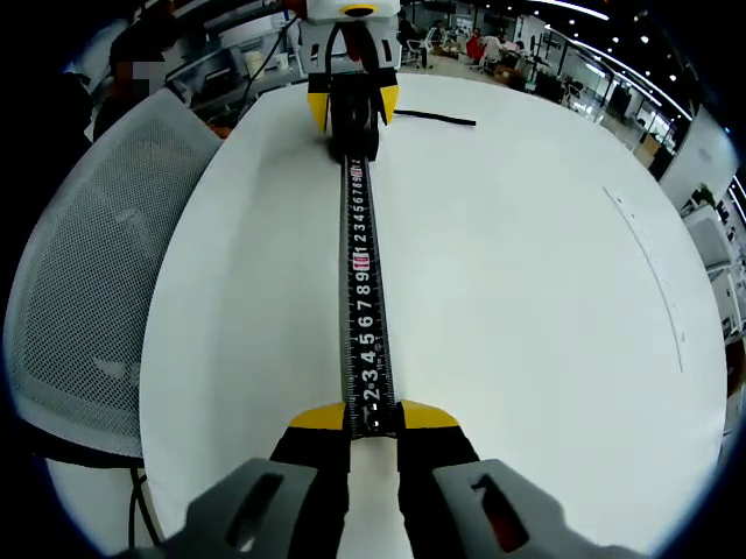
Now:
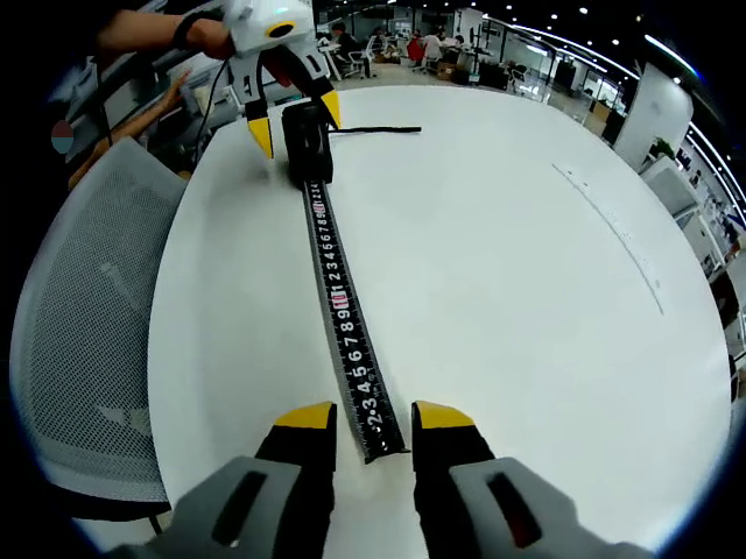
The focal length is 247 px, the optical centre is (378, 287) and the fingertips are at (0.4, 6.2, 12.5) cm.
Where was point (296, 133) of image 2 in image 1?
[344, 104]
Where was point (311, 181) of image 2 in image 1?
[353, 156]
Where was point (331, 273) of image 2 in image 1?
[358, 245]
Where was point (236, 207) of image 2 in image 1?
[270, 173]
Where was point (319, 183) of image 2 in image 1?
[362, 159]
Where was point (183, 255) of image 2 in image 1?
[207, 213]
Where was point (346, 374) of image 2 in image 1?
[352, 357]
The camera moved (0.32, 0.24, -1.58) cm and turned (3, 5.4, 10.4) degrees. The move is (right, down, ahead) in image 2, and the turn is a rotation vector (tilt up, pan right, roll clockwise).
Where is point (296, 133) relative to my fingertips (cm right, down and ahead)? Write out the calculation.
Match in image 1: (344, 104)
Lens distortion: too large to triangulate
Depth ≈ 20.0 cm
Right of the camera ≈ -8.0 cm
Down from the camera ≈ -15.2 cm
Offset = (right, down, depth) − fingertips = (-8.0, -15.2, 20.0) − (0.4, 6.2, 12.5) = (-8.4, -21.4, 7.5) cm
Between the fingers? no
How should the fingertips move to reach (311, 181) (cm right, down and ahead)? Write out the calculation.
Match in image 1: (353, 156)
Lens distortion: small
Corrected for the turn = (353, 156) rotated by (-3, -5.4, -10.4) degrees = (308, 179)
Disparity in x = 308 − 311 = -3 px, too small to triangulate
Depth ≈ 23.7 cm
Right of the camera ≈ -7.0 cm
Down from the camera ≈ -11.2 cm
Offset = (right, down, depth) − fingertips = (-7.0, -11.2, 23.7) − (0.4, 6.2, 12.5) = (-7.4, -17.4, 11.2) cm
Between the fingers? no
